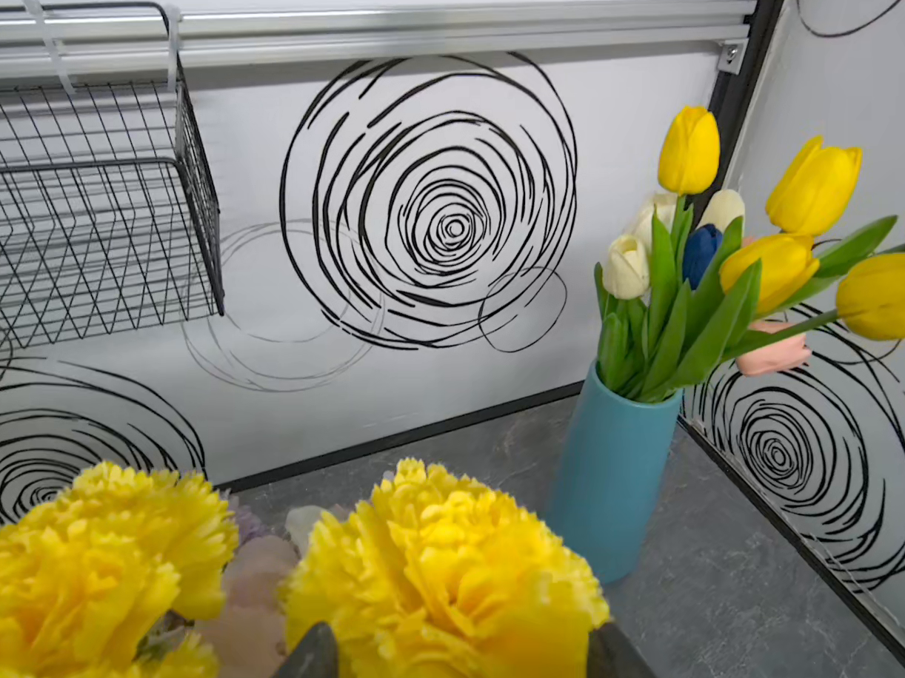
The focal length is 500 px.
the yellow tulip bud at (806, 201) distance from fingertips: 26.5 cm.
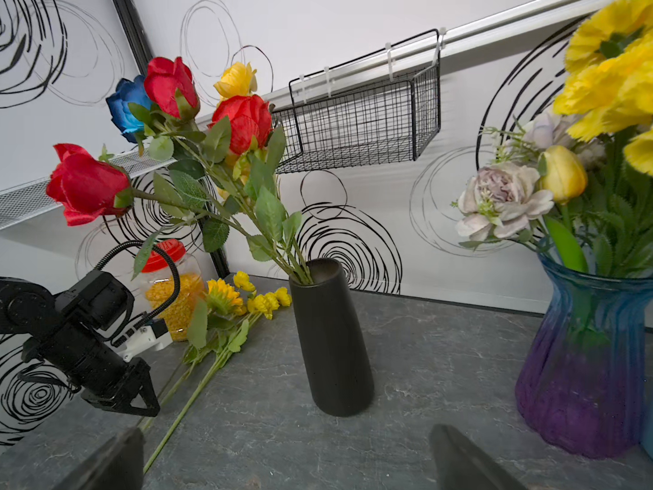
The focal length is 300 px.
the black vase distance from fingertips: 29.4 cm.
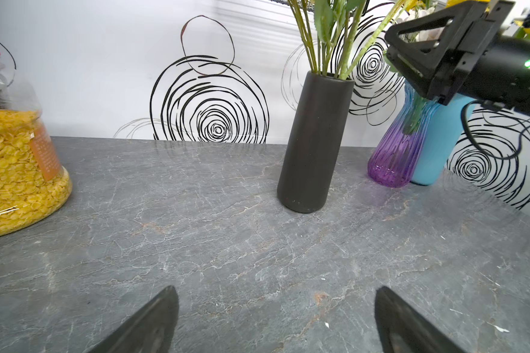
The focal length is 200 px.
the black vase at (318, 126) distance from fingertips: 23.7 cm.
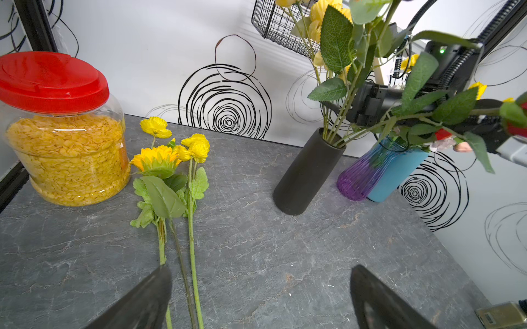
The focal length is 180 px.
the black vase distance from fingertips: 31.1 cm.
